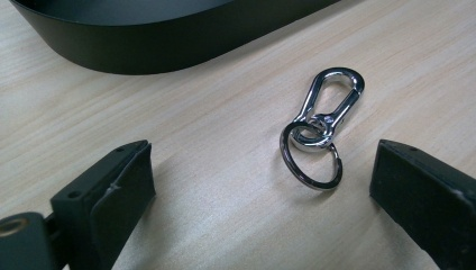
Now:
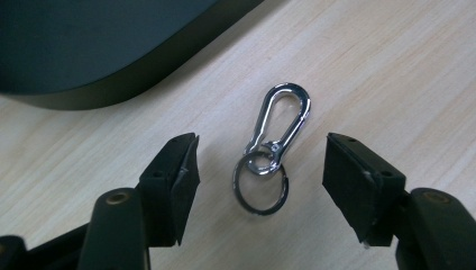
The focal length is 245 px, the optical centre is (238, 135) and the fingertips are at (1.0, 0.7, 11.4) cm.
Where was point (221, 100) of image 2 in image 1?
[268, 81]
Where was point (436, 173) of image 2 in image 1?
out of view
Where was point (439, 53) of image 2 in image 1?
out of view
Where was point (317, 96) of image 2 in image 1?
[366, 87]
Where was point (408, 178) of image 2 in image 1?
out of view
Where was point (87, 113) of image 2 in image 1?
[131, 77]
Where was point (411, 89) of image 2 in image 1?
[469, 92]
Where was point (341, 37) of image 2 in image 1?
[386, 44]
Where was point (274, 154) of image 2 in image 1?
[327, 125]
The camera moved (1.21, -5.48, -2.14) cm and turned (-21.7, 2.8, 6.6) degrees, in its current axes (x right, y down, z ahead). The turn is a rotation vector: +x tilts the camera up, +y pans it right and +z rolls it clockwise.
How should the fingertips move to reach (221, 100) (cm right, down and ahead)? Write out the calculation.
Match in image 1: (268, 81)
Lens distortion: small
Without the rotation = (268, 81) rotated by (21.7, -2.8, -6.6) degrees = (247, -34)
Disparity in y = -34 - 100 = -134 px
Pixels from centre = -34 - 135 = -169 px
Depth = (focal length * move down - pixels from centre * move ahead) / disparity = (245 * (-5.48) - (-169) * (-2.14)) / (-134) = (-1342.6 - 361.66) / (-134) = -1704.26 / (-134) = 12.7 cm
Right of the camera = (x - centre x) * depth / focal length = (221 - 238) * 12.7 / 245 = -0.9 cm
Down from the camera = (y - centre y) * depth / focal length = (100 - 135) * 12.7 / 245 = -1.8 cm
Offset = (right, down, depth) - fingertips = (-0.9, -1.8, 12.7) - (1.0, 0.7, 11.4) = (-1.9, -2.5, 1.3) cm
Is that point where the fingertips would close? no
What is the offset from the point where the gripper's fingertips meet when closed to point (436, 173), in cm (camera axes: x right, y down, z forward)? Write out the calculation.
Match in image 1: out of view, so can't triangulate
Depth by eye ~ 12.6 cm
Right of the camera = (x - centre x) * depth / focal length = (436 - 238) * 12.6 / 245 = 10.2 cm
Down from the camera = (y - centre y) * depth / focal length = (173 - 135) * 12.6 / 245 = 2.0 cm
Offset = (right, down, depth) - fingertips = (10.2, 2.0, 12.6) - (1.0, 0.7, 11.4) = (9.2, 1.3, 1.2) cm
Is that point where the fingertips would close? no
